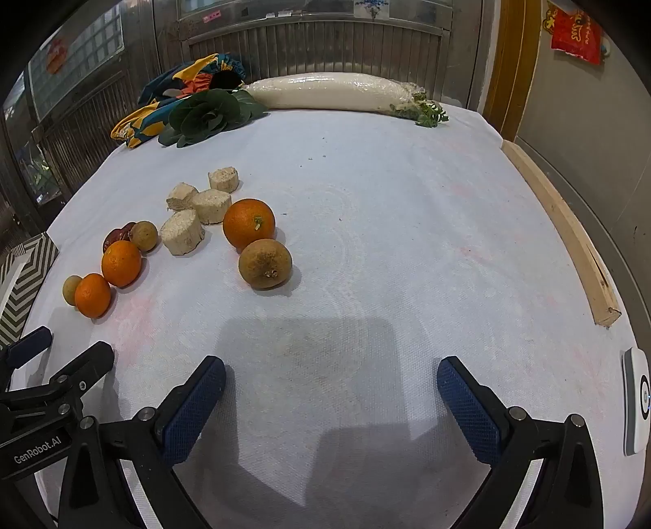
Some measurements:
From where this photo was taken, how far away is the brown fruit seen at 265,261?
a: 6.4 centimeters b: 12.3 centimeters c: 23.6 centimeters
b
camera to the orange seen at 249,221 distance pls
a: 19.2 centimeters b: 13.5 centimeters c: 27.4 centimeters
b
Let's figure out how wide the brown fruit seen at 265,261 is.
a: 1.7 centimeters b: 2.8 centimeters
b
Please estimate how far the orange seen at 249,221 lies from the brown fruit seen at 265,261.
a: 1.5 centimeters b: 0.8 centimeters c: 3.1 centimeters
c
